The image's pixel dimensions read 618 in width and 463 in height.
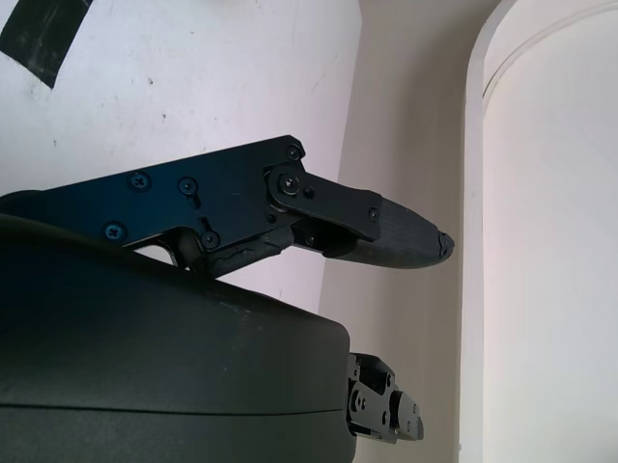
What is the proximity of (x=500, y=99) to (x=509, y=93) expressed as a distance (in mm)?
25

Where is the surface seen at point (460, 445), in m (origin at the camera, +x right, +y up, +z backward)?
(0.235, -0.350, -0.617)

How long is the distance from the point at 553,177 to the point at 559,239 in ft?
0.46

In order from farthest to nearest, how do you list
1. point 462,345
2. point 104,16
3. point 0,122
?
1. point 462,345
2. point 104,16
3. point 0,122

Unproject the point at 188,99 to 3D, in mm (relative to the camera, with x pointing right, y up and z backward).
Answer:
(-108, 111, -318)

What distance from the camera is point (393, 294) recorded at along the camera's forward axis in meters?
0.84

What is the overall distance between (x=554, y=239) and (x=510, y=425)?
1.274 feet

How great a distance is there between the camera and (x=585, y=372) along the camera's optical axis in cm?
71.0

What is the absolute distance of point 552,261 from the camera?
785mm

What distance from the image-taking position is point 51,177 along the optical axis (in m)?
0.21

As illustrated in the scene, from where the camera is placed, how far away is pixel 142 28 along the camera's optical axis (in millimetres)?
263

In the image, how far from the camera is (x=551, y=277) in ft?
2.55

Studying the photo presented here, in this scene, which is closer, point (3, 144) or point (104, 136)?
point (3, 144)

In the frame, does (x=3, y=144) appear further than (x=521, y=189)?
No

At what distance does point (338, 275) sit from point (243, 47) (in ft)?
1.90

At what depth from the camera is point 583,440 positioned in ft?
2.24

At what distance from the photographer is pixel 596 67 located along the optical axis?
0.85 m

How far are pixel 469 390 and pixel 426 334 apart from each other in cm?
17.0

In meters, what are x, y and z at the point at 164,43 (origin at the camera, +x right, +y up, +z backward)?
(-0.115, 0.142, -0.285)

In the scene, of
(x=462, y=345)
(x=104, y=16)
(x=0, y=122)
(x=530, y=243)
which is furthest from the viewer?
(x=530, y=243)

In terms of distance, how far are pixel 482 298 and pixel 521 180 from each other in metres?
0.34

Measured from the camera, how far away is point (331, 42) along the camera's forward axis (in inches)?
28.59

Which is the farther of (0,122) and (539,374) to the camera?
(539,374)
